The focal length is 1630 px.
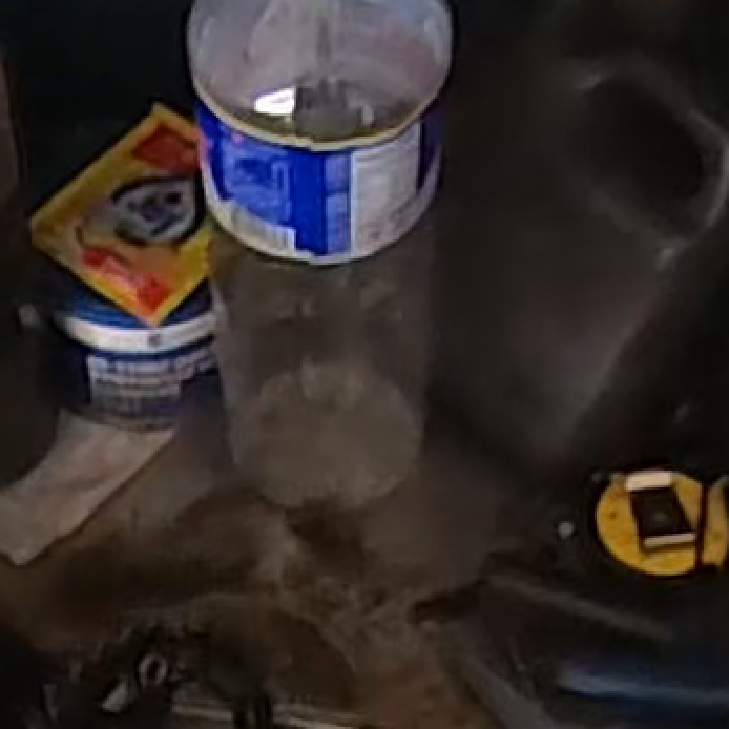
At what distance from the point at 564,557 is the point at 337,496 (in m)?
0.103

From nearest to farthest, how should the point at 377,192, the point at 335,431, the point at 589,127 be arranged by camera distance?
the point at 377,192, the point at 589,127, the point at 335,431

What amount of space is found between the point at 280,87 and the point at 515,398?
0.208 m

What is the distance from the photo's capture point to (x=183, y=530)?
28.07 inches

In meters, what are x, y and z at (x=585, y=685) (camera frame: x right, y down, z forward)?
(0.087, 0.127, 0.643)

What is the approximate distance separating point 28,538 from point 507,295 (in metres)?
0.231

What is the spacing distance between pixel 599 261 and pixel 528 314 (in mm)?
42

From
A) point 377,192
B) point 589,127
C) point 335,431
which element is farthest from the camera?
point 335,431

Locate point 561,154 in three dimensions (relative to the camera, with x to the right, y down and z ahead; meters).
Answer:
(0.076, -0.081, 0.646)

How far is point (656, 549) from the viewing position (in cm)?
67.9

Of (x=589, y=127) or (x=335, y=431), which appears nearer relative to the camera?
(x=589, y=127)

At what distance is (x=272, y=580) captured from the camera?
70.2cm

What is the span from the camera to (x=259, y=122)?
1.779 ft

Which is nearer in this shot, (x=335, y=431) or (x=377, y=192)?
(x=377, y=192)

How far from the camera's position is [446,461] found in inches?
28.68

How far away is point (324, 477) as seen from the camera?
2.395 ft

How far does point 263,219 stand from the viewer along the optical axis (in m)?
0.560

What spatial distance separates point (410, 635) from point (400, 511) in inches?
2.38

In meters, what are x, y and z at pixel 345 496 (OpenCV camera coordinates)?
(-0.008, 0.059, 0.723)

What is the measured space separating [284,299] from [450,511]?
0.484 ft

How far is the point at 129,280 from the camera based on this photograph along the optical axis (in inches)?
26.52

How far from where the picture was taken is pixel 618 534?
2.248 feet
